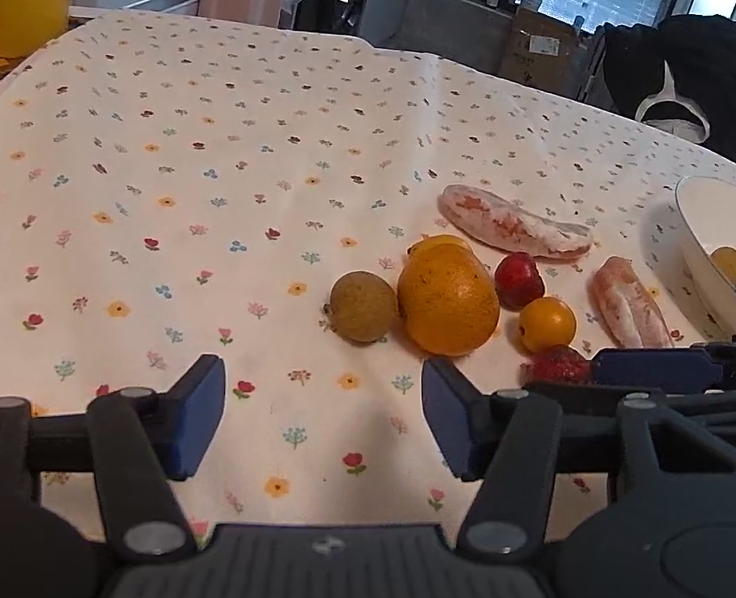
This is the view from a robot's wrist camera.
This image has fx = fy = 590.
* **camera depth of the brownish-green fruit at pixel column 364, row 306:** 219 mm.
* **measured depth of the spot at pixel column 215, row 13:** 1086 mm.
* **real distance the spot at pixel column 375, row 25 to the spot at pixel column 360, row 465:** 2409 mm.
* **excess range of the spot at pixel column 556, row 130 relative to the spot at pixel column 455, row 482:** 269 mm.
